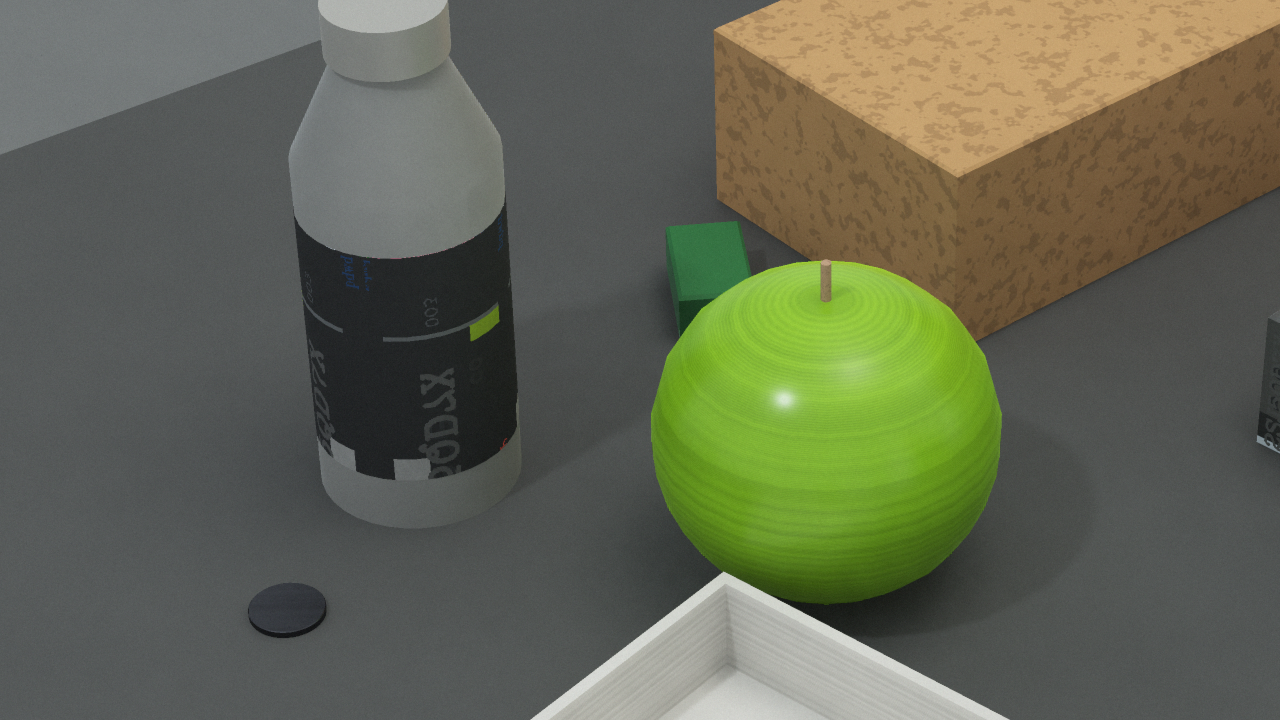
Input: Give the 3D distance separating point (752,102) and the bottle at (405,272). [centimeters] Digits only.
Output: 16
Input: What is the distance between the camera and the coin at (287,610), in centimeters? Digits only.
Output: 84
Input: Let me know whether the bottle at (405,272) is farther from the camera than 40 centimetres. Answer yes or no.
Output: yes
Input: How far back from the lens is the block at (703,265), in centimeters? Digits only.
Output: 93
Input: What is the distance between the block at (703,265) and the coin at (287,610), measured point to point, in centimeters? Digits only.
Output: 16
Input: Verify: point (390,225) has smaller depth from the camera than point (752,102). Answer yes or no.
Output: yes
